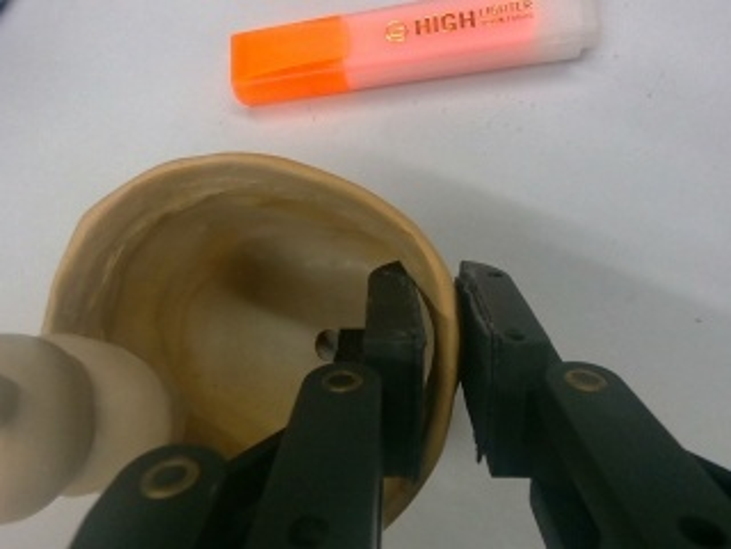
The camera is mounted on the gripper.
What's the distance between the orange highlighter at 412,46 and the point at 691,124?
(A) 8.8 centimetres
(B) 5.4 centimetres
(A) 8.8 centimetres
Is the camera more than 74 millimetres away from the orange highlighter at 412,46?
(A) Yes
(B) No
(A) Yes
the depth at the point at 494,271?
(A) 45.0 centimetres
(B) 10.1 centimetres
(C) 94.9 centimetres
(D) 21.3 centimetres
(B) 10.1 centimetres
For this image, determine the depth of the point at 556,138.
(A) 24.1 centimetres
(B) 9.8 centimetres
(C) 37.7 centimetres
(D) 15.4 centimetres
(D) 15.4 centimetres
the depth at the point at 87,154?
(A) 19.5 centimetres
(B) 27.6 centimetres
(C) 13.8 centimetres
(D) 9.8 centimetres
(A) 19.5 centimetres
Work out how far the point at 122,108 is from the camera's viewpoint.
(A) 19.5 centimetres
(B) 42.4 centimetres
(A) 19.5 centimetres
